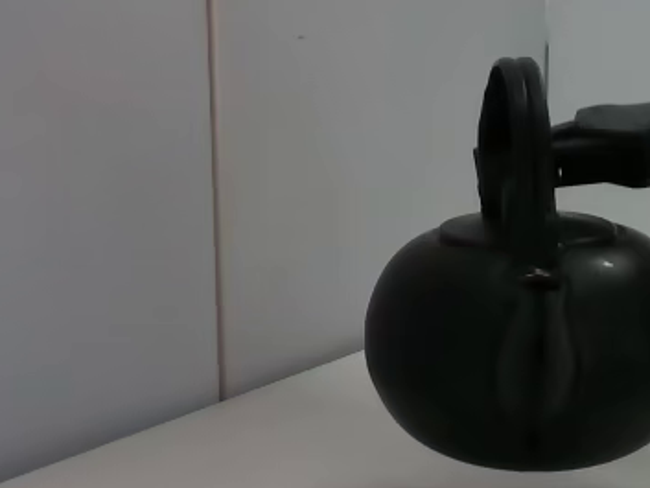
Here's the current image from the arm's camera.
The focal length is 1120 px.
At which pixel can you see a teapot, and how far away, in centimeters? (Use 'NOT_FOUND' if it's out of view.) x=536, y=347, 36.8 cm
depth from camera for pixel x=172, y=391
Answer in centimeters. 64.8 cm
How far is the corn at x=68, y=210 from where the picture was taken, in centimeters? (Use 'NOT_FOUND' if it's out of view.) NOT_FOUND
